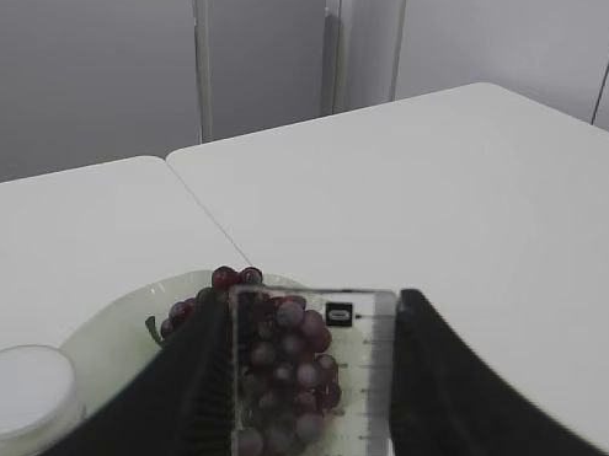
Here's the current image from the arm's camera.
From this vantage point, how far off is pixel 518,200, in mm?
720 millimeters.
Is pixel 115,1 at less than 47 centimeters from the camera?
No.
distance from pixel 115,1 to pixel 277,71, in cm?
39.7 centimeters.
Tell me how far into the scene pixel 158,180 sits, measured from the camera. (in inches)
29.5 inches.
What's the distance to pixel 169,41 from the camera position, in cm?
115.9 centimeters.
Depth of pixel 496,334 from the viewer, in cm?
52.5 centimeters.
